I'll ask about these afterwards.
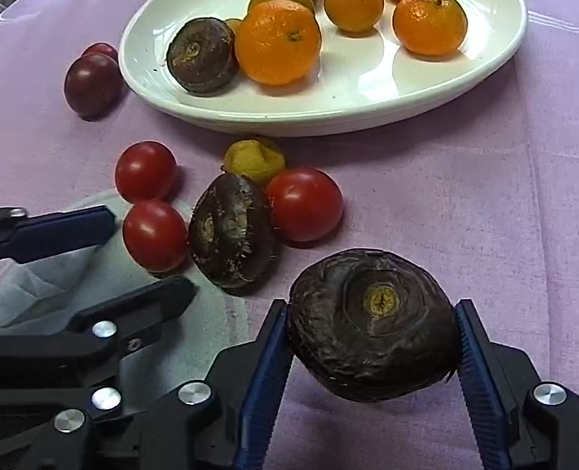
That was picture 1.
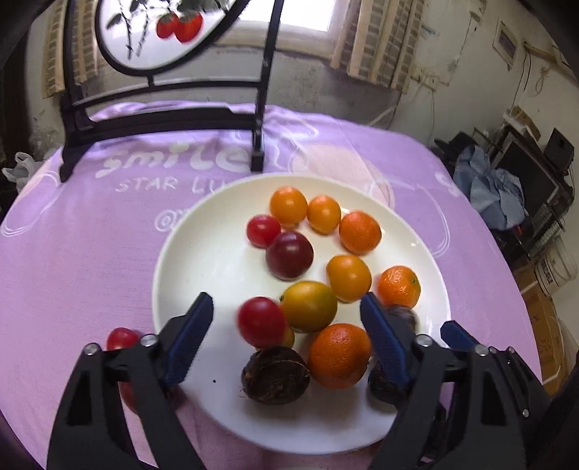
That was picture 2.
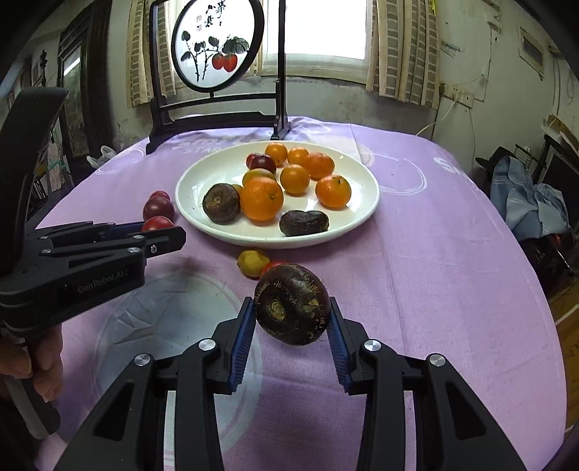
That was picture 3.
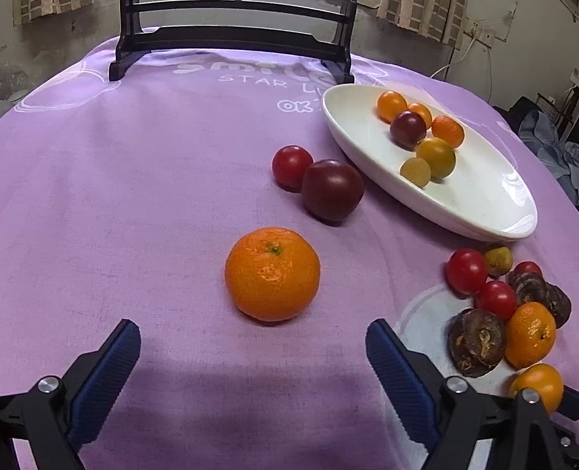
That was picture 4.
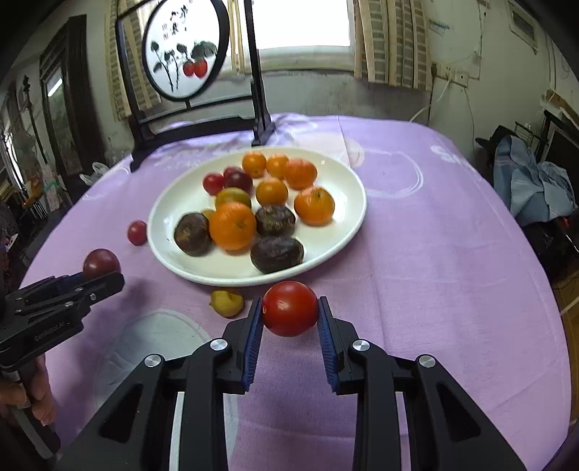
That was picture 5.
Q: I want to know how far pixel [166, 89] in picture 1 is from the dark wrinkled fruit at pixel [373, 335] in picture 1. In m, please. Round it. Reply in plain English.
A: Roughly 0.19m in a straight line.
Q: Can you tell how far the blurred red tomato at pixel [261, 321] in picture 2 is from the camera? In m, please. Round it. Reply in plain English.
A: Around 0.11m.
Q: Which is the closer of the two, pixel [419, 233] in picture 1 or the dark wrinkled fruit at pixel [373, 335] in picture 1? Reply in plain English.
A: That would be the dark wrinkled fruit at pixel [373, 335] in picture 1.
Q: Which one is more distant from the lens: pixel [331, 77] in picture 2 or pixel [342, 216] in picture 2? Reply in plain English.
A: It's pixel [331, 77] in picture 2.
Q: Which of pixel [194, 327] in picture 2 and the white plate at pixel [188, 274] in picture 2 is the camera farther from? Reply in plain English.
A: The farther one is the white plate at pixel [188, 274] in picture 2.
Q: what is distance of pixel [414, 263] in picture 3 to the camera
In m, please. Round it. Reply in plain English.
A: It's about 0.21m away.
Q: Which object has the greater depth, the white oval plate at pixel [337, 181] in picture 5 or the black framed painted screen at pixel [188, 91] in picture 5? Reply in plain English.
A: That's the black framed painted screen.
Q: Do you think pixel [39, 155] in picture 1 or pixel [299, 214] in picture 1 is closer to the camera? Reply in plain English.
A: Pixel [299, 214] in picture 1 is nearer the lens.
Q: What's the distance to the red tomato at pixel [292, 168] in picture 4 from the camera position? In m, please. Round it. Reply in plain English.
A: That's 0.20m.
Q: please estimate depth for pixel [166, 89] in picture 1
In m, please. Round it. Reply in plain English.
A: 0.24m or so.
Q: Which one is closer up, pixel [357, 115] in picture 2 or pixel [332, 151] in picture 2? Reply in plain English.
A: The closer one is pixel [332, 151] in picture 2.
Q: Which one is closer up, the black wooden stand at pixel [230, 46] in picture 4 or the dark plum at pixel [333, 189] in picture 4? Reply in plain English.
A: That's the dark plum.
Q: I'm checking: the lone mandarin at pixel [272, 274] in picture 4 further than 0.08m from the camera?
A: Yes
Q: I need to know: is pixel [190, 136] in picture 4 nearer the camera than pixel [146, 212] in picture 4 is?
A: No
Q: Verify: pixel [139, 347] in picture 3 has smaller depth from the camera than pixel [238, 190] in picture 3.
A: Yes
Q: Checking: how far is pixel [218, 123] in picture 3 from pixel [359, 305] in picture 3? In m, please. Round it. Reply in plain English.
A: ~0.51m
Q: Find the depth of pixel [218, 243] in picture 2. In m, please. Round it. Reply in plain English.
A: Looks like 0.19m.
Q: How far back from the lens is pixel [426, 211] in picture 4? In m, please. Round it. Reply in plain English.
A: Pixel [426, 211] in picture 4 sits about 0.19m away.
